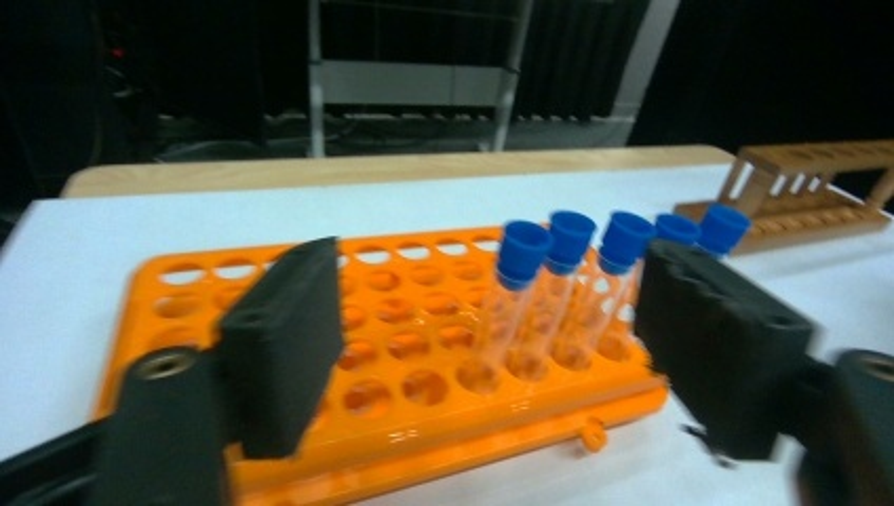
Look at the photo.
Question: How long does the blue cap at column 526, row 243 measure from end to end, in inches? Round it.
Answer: 1

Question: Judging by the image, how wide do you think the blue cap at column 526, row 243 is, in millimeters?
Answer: 14

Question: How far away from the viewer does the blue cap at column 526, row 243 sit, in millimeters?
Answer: 154

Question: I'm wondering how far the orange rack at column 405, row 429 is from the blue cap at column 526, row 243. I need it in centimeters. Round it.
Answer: 8

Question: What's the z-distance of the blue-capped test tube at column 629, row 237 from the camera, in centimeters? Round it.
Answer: 16

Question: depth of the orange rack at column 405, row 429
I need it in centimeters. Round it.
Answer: 16

